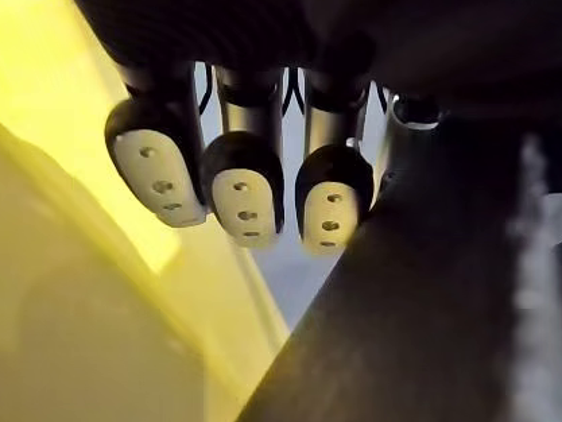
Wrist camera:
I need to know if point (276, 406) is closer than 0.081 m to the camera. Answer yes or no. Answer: Yes
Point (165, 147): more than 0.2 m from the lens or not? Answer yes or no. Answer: No
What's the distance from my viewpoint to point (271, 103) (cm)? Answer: Approximately 11 cm
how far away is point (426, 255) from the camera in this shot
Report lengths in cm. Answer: Approximately 7 cm
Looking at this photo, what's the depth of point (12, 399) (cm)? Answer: Approximately 18 cm
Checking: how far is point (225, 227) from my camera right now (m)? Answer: Approximately 0.13 m
